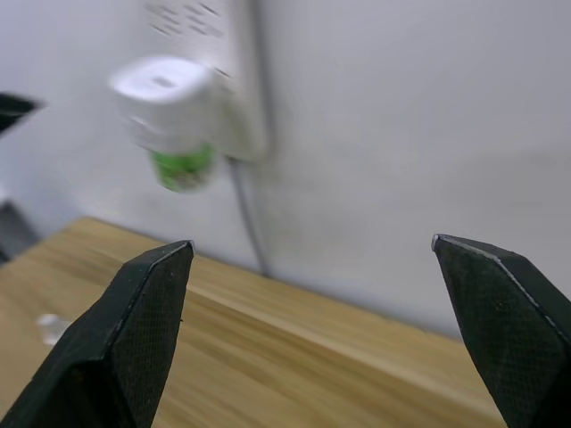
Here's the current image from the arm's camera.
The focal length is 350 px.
how far is it the heater seen at (166,88) to the point at (484,345)
Measure in cm.
Answer: 19.6 cm
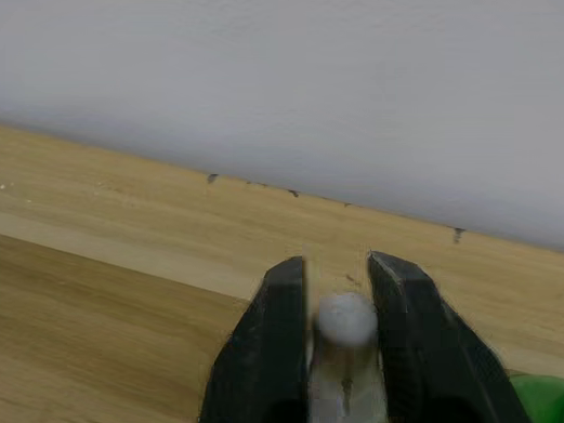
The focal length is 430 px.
how far is it the point at (412,300) to the small white cap seen at (341,383)
Measure in cm.
Answer: 2.8 cm
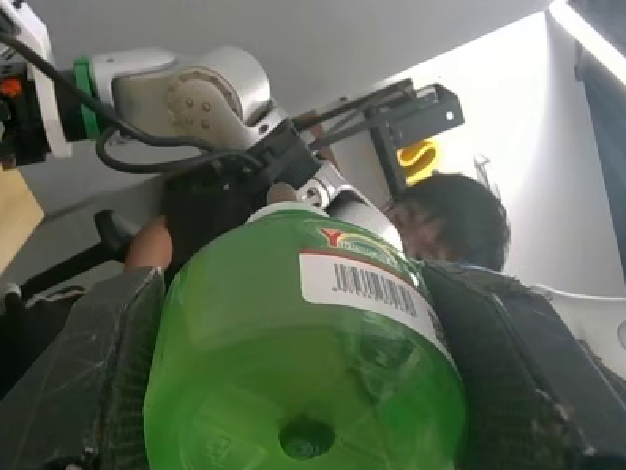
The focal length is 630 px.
how far is it the green bottle seen at (299,374) to the point at (19,54)
Measure in cm.
Answer: 34.3 cm
